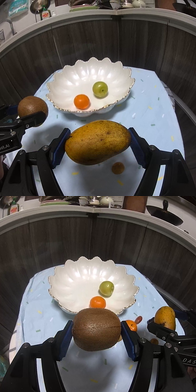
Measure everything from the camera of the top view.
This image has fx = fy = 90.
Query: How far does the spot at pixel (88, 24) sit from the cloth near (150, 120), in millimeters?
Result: 601 mm
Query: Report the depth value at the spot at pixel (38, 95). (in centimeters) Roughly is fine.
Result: 35 cm
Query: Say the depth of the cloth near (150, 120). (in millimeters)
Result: 221 mm
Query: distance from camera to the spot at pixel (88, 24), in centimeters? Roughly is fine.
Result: 44 cm
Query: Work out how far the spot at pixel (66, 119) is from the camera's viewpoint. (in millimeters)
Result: 257 mm
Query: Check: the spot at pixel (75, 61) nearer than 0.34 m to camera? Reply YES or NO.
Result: NO
